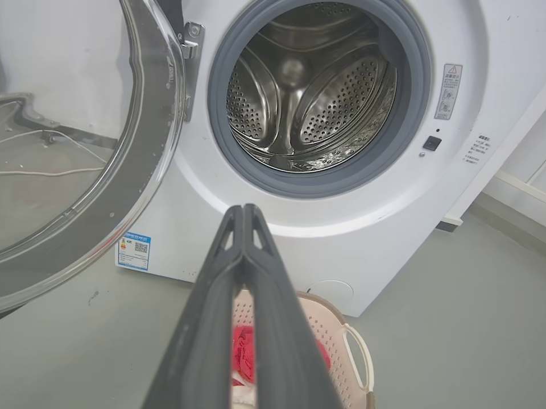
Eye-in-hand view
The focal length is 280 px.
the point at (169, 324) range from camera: 586 mm
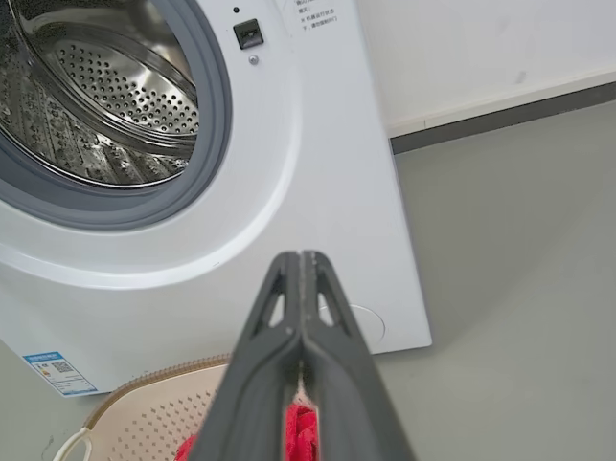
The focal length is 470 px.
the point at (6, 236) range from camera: 593 mm
